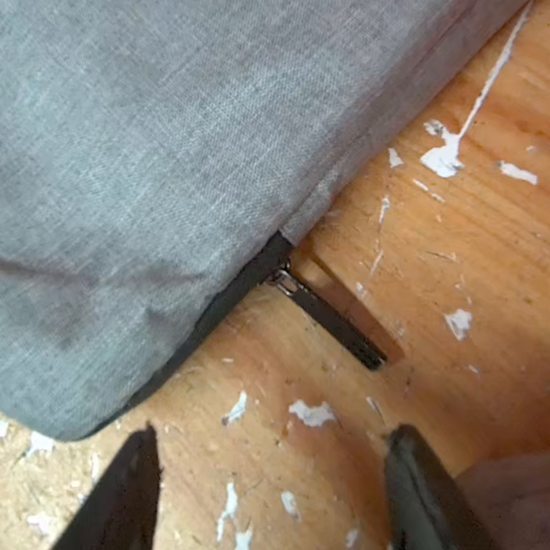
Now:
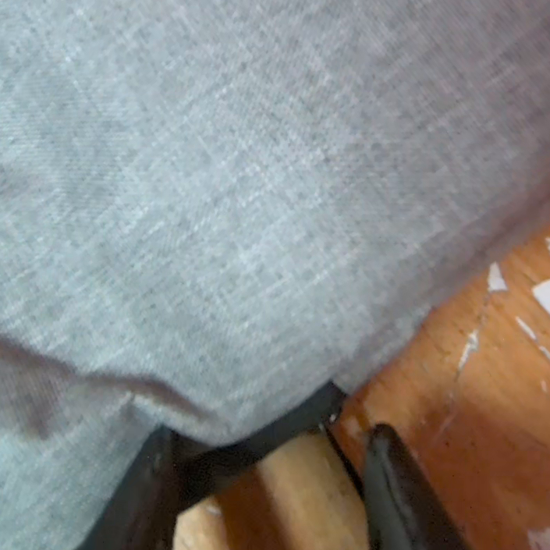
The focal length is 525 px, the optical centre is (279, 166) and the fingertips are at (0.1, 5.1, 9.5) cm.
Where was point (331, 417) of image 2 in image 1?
[287, 264]
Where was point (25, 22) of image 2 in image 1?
[48, 55]
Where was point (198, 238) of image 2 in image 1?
[181, 161]
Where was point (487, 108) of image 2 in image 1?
[347, 36]
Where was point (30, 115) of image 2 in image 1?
[51, 116]
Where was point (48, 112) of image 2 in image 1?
[65, 109]
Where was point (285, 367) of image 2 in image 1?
[247, 222]
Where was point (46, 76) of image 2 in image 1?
[64, 85]
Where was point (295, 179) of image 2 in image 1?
[239, 106]
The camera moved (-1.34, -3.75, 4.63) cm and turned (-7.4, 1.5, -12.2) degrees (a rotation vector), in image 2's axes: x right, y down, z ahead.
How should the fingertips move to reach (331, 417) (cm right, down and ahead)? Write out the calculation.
Match in image 1: (287, 264)
Lens distortion: small
Without the rotation = (287, 264) rotated by (7.4, -1.5, 12.2) degrees = (260, 194)
Shift in y = 194 − 417 = -223 px
Pixels from centre = 194 − 166 = 28 px
Depth = (focal length × move down − pixels from centre × move ahead) / shift = (525 × (-3.75) − 28 × 4.63) / (-223) = (-1968.75 − 129.64) / (-223) = -2098.39 / (-223) = 9.4 cm
Right of the camera ≈ 0.9 cm
Down from the camera ≈ 4.2 cm
From the fingertips = (right, down, depth) − fingertips = (0.9, 4.2, 9.4) − (0.1, 5.1, 9.5) = (0.8, -0.9, -0.1) cm
If I closed now, would that point be between the fingertips? yes
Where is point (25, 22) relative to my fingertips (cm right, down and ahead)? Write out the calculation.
Match in image 1: (48, 55)
Lens distortion: small
Without the rotation = (48, 55) rotated by (7.4, -1.5, 12.2) degrees = (59, -71)
Shift in y = -71 − 22 = -93 px
Pixels from centre = -71 − 166 = -237 px
Depth = (focal length × move down − pixels from centre × move ahead) / shift = (525 × (-3.75) − (-237) × 4.63) / (-93) = (-1968.75 − (-1097.31)) / (-93) = -871.44 / (-93) = 9.4 cm
Right of the camera ≈ -4.5 cm
Down from the camera ≈ -2.4 cm
From the fingertips = (right, down, depth) − fingertips = (-4.5, -2.4, 9.4) − (0.1, 5.1, 9.5) = (-4.6, -7.5, -0.1) cm
If I closed now, would that point be between the fingertips? no
